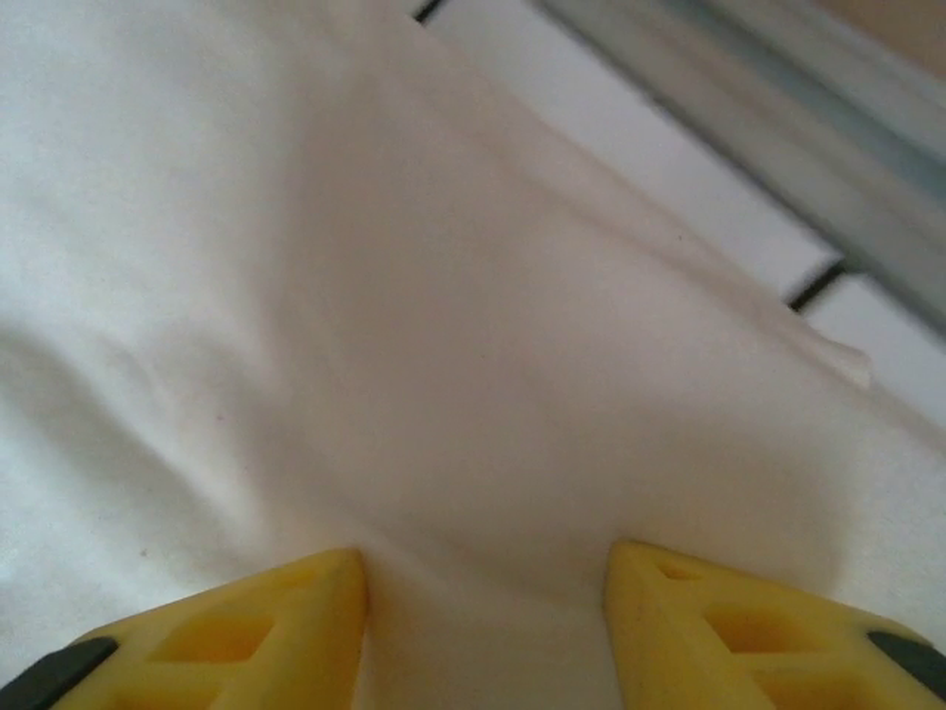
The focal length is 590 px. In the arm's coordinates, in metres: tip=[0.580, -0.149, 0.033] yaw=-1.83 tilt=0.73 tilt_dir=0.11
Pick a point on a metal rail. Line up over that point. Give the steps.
Metal rail: at (769, 104)
Where the gripper would land: (489, 575)
Gap right in the image: about 0.052 m
Gap up in the image: about 0.082 m
Image right, in the arm's axes = (cos(yaw), sin(yaw)) = (cos(-1.83), sin(-1.83)) = (-0.256, -0.967)
Image up, in the arm's axes = (-sin(yaw), cos(yaw)) = (0.967, -0.256)
Move = gap right * image right + gap up * image up = 0.052 * (-0.256, -0.967) + 0.082 * (0.967, -0.256) = (0.066, -0.071) m
New position = tip + move = (0.580, -0.149) + (0.066, -0.071) = (0.646, -0.220) m
Length of the move = sqrt(0.066^2 + (-0.071)^2) = 0.097 m
Lined up already (within 0.02 m)? 0.097 >= 0.02, so no
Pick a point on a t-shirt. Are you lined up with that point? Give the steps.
T-shirt: at (444, 326)
Where the gripper would land: (489, 575)
Gap right in the image: about -0.009 m
Gap up in the image: about 0.044 m
Image right, in the arm's axes = (cos(yaw), sin(yaw)) = (cos(-1.83), sin(-1.83)) = (-0.256, -0.967)
Image up, in the arm's axes = (-sin(yaw), cos(yaw)) = (0.967, -0.256)
Move = gap right * image right + gap up * image up = -0.009 * (-0.256, -0.967) + 0.044 * (0.967, -0.256) = (0.045, -0.003) m
New position = tip + move = (0.580, -0.149) + (0.045, -0.003) = (0.625, -0.152) m
Length of the move = sqrt(0.045^2 + (-0.003)^2) = 0.045 m
Lined up (within 0.02 m)? 0.045 >= 0.02, so no
